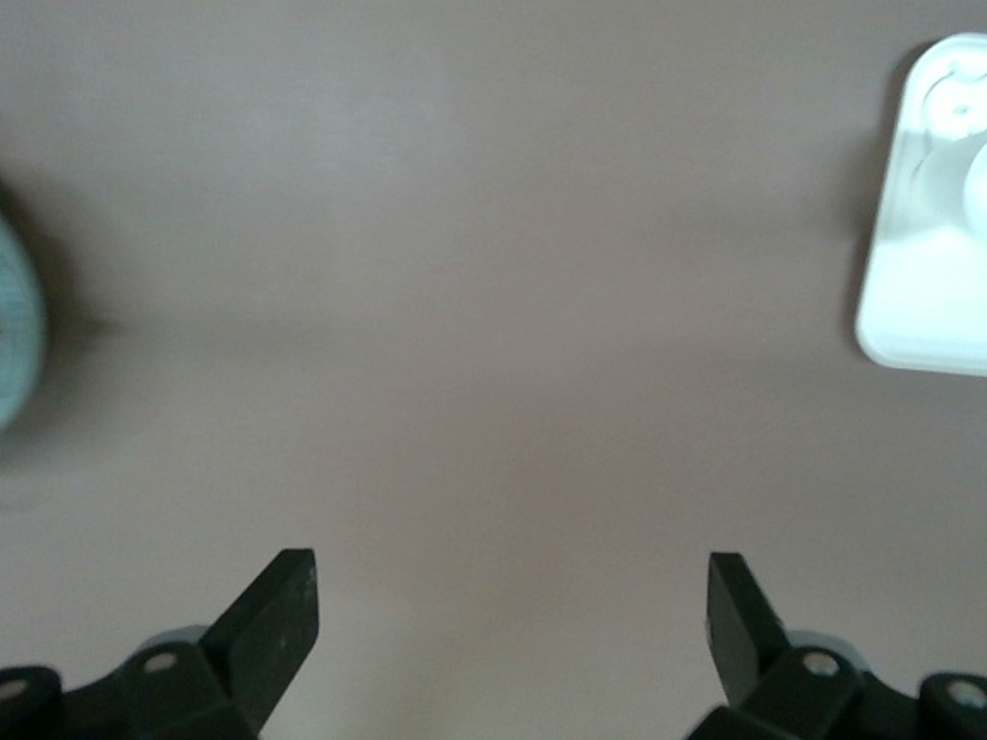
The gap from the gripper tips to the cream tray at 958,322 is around 431 mm.
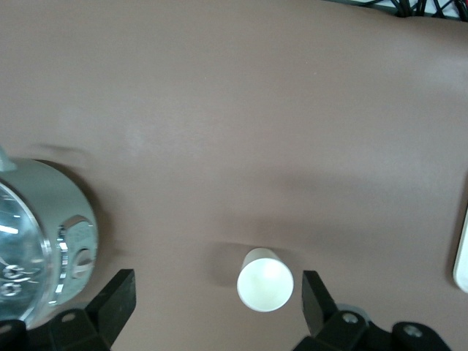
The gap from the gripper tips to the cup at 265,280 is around 252 mm.
